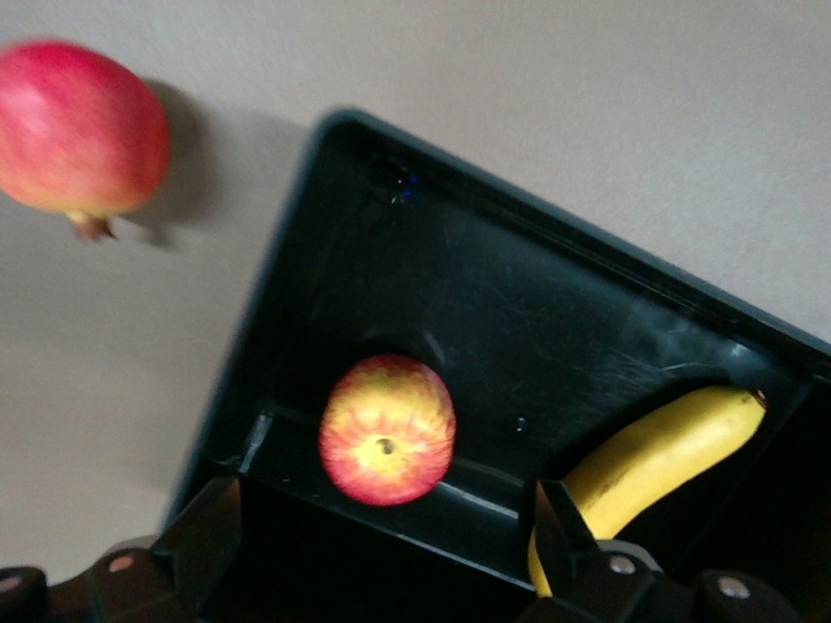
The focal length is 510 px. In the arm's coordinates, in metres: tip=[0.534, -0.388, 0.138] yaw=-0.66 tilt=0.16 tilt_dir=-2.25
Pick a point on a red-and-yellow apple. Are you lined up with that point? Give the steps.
Red-and-yellow apple: at (388, 428)
Spot straight below the gripper: (398, 406)
Offset right in the image ≈ -0.006 m
Offset up in the image ≈ -0.011 m
Image right, in the arm's axes = (cos(yaw), sin(yaw)) = (cos(-0.66), sin(-0.66)) = (0.790, -0.613)
Image up, in the arm's axes = (-sin(yaw), cos(yaw)) = (0.613, 0.790)
Move = offset right × image right + offset up × image up = -0.006 × (0.790, -0.613) + (-0.011) × (0.613, 0.790) = (-0.011, -0.005) m
Target = tip + move = (0.534, -0.388) + (-0.011, -0.005) = (0.523, -0.393) m
Length of the move = √((-0.011)² + (-0.005)²) = 0.012 m
Lined up (within 0.02 m)? 0.012 < 0.02, so yes
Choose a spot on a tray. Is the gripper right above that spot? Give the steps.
Tray: at (520, 312)
Spot straight below the gripper: (398, 406)
Offset right in the image ≈ 0.069 m
Offset up in the image ≈ 0.030 m
Image right, in the arm's axes = (cos(yaw), sin(yaw)) = (cos(-0.66), sin(-0.66)) = (0.790, -0.613)
Image up, in the arm's axes = (-sin(yaw), cos(yaw)) = (0.613, 0.790)
Move = offset right × image right + offset up × image up = 0.069 × (0.790, -0.613) + 0.030 × (0.613, 0.790) = (0.073, -0.019) m
Target = tip + move = (0.534, -0.388) + (0.073, -0.019) = (0.607, -0.407) m
Length of the move = √(0.073² + (-0.019)²) = 0.075 m
Lined up (within 0.02 m)? 0.075 ≥ 0.02, so no
